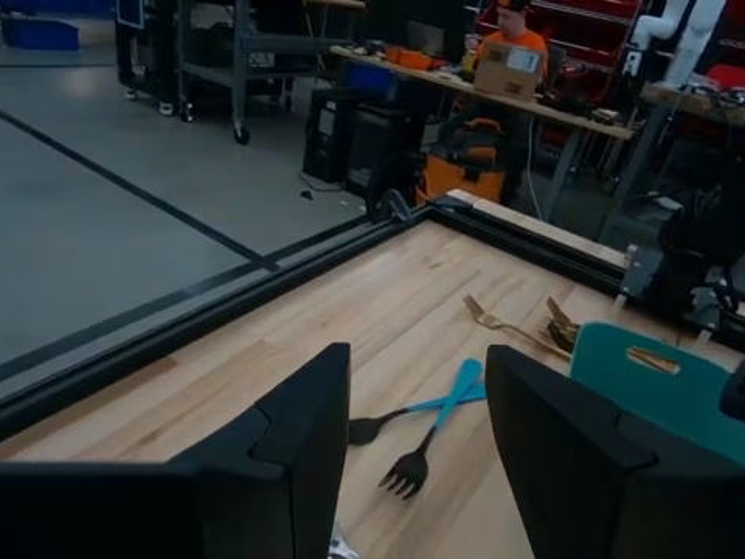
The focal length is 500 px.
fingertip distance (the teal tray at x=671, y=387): 17.3 inches
